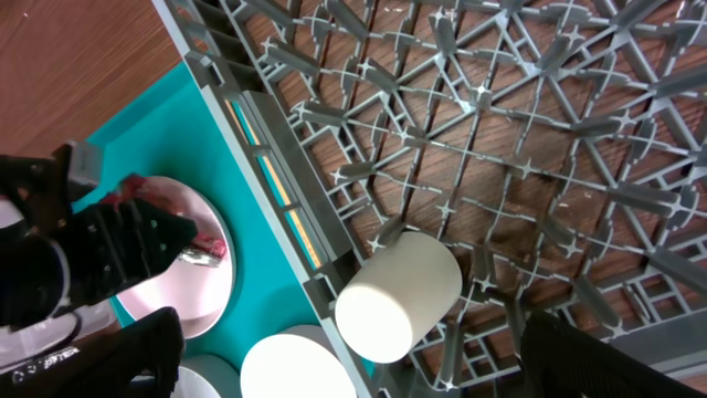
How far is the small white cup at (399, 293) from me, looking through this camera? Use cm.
22.6 centimetres
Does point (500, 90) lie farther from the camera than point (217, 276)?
no
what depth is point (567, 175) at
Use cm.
26.5 centimetres
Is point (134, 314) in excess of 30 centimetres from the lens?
yes
